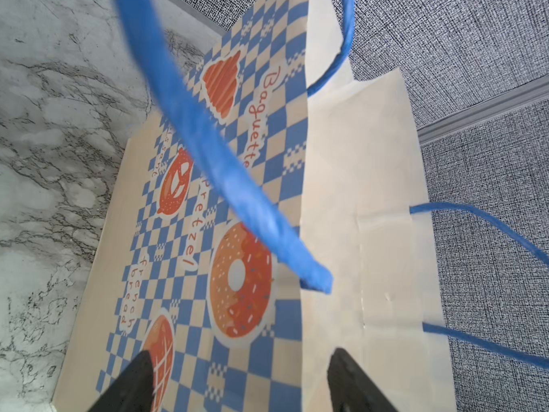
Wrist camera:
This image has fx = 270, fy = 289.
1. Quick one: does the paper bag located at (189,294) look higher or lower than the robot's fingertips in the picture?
In the picture, the paper bag located at (189,294) appears higher than the robot's fingertips.
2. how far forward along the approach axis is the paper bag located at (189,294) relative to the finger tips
4.3 cm.
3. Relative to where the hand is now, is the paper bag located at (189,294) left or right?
Looks like left.
